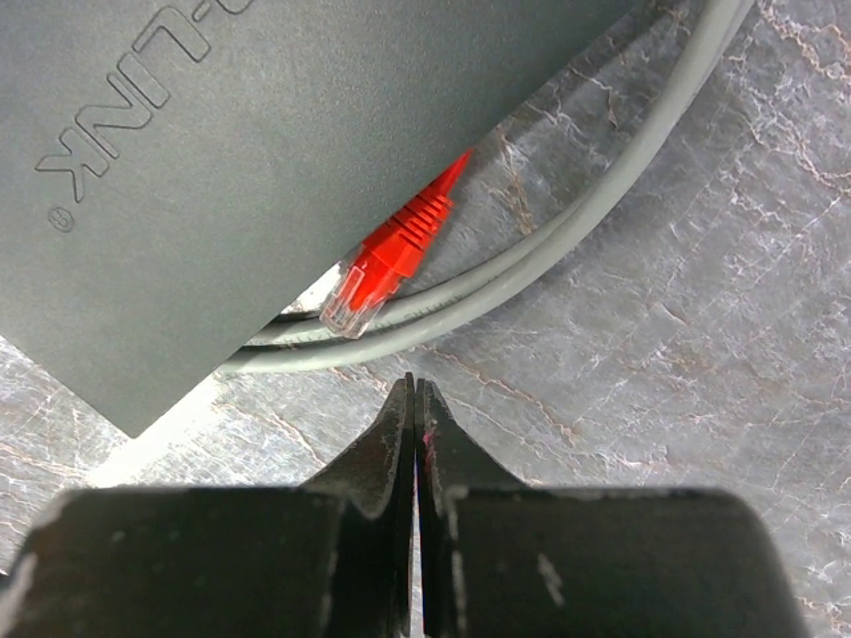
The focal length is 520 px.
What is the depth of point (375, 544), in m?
0.05
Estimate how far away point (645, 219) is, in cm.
14.0
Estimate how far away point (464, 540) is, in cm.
3.3
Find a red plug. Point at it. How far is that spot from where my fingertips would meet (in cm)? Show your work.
Where the fingertips would meet: at (416, 392), depth ≈ 14.9 cm
Red plug: at (391, 253), depth ≈ 13.3 cm
Forward = object depth - fingertip depth = 13.3 - 14.9 = -1.6 cm
Right of the fingertips ≈ -0.6 cm
Down from the fingertips ≈ -3.8 cm
Distance = √(forward² + right² + down²) = √((-1.6)² + (-0.6)² + (-3.8)²) = 4.2 cm
